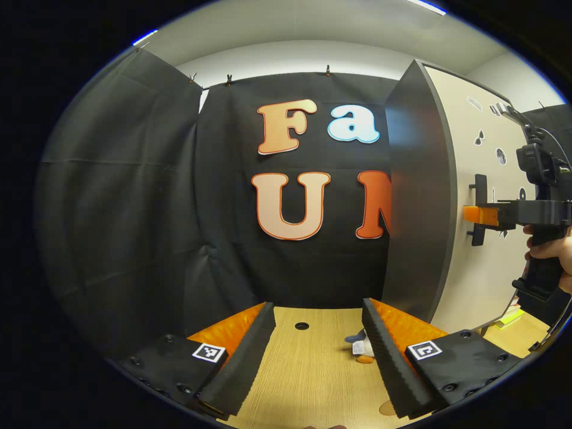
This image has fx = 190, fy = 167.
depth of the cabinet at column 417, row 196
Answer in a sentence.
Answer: The depth is 382 mm.
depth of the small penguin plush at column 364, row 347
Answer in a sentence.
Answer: The depth is 386 mm.
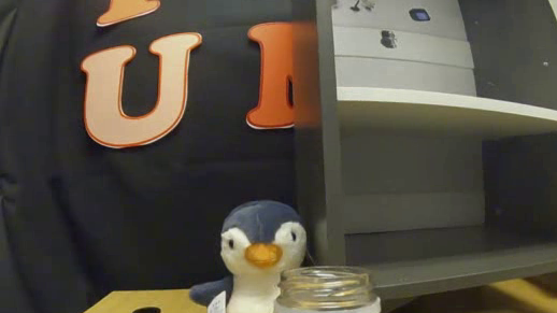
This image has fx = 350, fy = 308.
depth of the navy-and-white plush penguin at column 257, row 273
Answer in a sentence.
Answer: The depth is 357 mm.
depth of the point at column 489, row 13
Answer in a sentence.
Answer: The depth is 540 mm.
